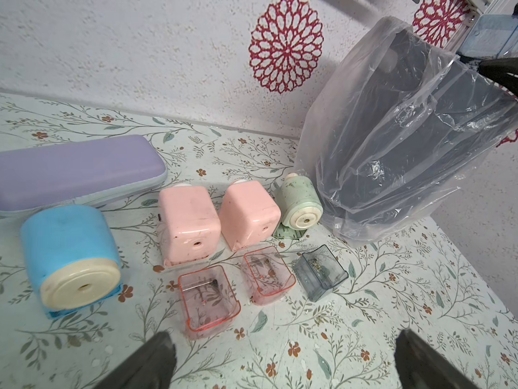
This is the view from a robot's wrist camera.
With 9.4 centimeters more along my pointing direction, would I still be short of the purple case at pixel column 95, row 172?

Yes.

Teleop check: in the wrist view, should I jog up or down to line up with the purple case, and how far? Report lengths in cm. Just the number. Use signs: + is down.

-0.2

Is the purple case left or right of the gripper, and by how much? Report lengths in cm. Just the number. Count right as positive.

-22.3

